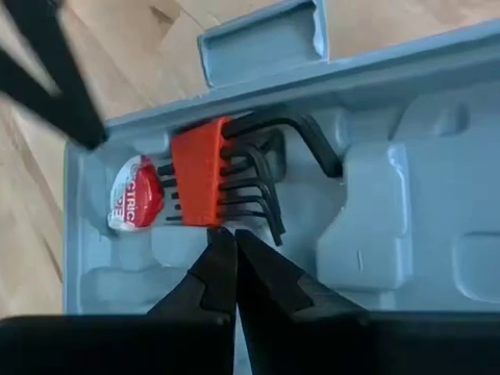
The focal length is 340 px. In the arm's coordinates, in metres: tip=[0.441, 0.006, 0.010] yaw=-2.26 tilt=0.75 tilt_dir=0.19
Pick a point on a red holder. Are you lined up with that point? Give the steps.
Red holder: pixel (207, 173)
Where the gripper would land if it went straight down: (259, 243)
Offset right in the picture ≈ -0.009 m
Offset up in the picture ≈ 0.024 m
Picture right, in the arm's axes = (cos(yaw), sin(yaw)) = (cos(-2.26), sin(-2.26)) = (-0.636, -0.772)
Picture up, in the arm's axes = (-sin(yaw), cos(yaw)) = (0.772, -0.636)
Move = offset right · picture right + offset up · picture up = -0.009 · (-0.636, -0.772) + 0.024 · (0.772, -0.636) = (0.024, -0.008) m
Goal = tip + move = (0.441, 0.006) + (0.024, -0.008) = (0.465, -0.002) m
Length of the move = √(0.024² + (-0.008)²) = 0.025 m
Lined up (within 0.02 m)? 0.025 ≥ 0.02, so no
